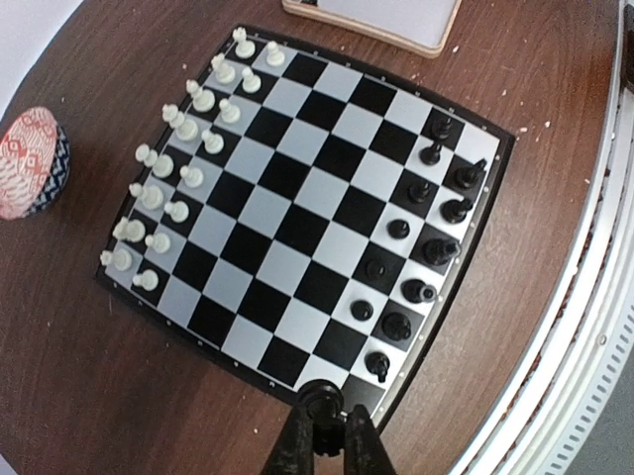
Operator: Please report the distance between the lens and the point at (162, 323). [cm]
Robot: The camera is 24.5cm from the point at (162, 323).
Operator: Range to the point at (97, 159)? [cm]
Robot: 28.1cm from the camera.
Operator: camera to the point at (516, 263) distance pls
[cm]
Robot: It's 25.2cm away.
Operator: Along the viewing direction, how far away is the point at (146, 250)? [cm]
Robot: About 25.1cm from the camera.
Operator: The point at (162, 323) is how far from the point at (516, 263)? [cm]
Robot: I'd say 29.8cm.
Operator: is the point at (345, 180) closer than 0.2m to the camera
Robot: No.
